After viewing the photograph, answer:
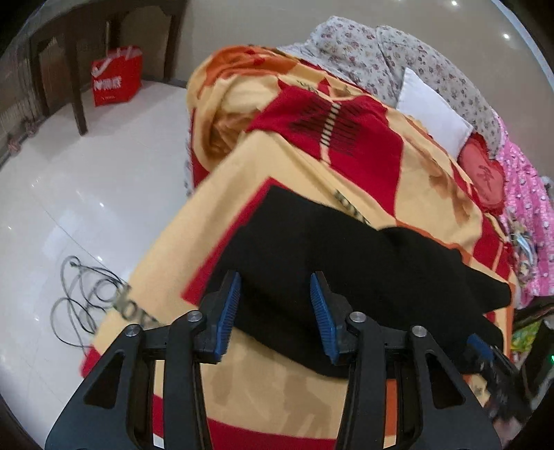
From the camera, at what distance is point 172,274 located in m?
0.149

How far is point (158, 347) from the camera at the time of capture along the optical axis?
0.208 feet

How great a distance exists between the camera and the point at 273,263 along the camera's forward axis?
149 mm

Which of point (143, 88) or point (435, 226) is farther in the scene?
point (143, 88)

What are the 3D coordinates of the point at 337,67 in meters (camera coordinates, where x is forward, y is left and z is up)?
(0.675, -0.260, 0.659)

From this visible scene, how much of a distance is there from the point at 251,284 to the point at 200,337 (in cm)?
7.3

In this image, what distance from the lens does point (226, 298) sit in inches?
3.63

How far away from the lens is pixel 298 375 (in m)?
0.137

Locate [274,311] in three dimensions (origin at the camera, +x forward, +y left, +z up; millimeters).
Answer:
(140, 0, -59)

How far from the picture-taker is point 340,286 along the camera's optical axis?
15.2 cm

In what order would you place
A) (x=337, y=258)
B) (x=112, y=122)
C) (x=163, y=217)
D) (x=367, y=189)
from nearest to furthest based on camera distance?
(x=337, y=258) → (x=367, y=189) → (x=163, y=217) → (x=112, y=122)

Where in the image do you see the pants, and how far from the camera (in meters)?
(346, 262), 0.159 meters

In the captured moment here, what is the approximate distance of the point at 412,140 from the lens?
0.358m

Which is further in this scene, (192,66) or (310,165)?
(192,66)

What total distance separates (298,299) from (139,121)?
128.0cm

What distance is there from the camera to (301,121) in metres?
0.286

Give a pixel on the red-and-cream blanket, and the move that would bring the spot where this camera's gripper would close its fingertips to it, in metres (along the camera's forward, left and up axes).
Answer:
(346, 149), offset (0.166, -0.109, 0.152)

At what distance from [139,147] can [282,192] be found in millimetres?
1002

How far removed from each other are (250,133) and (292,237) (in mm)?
186

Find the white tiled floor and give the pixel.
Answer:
[87, 194]
